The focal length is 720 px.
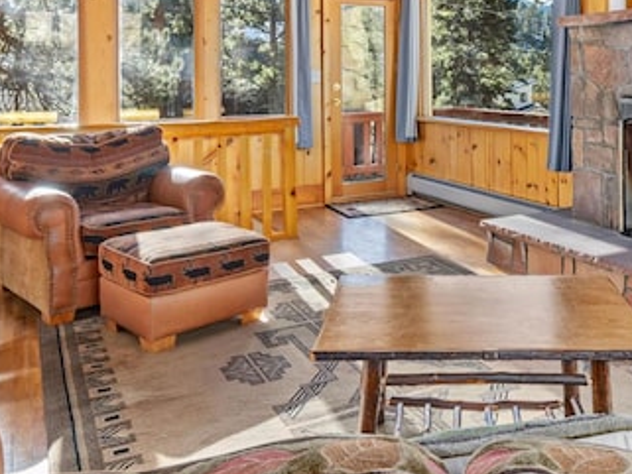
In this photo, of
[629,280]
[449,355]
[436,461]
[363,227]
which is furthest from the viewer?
[363,227]

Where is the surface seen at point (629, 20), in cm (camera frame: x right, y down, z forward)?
(176, -121, 373)

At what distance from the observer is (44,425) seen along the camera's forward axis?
2.85 m

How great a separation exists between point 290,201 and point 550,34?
2398 mm

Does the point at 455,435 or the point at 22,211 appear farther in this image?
the point at 22,211

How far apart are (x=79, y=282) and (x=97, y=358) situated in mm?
643

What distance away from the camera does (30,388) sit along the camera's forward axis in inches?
126

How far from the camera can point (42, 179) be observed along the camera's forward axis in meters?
4.31

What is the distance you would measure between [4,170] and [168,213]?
3.04 ft

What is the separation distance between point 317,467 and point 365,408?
5.08 feet

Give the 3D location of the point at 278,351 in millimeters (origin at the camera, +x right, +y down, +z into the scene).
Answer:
(-151, 504, 3411)

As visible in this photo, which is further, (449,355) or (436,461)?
(449,355)

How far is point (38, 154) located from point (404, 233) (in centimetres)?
267

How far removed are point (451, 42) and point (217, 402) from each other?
4.70 meters

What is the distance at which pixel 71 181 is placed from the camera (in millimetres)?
4359

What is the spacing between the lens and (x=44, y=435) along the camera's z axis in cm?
277

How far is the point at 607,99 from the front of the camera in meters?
4.00

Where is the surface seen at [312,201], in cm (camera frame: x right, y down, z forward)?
(-2, -35, 704)

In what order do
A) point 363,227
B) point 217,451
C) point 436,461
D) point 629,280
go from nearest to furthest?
point 436,461 < point 217,451 < point 629,280 < point 363,227

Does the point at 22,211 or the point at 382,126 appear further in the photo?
the point at 382,126

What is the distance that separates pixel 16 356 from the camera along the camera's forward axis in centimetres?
356

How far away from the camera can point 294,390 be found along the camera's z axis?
118 inches

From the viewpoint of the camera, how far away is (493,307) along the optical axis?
2220 mm
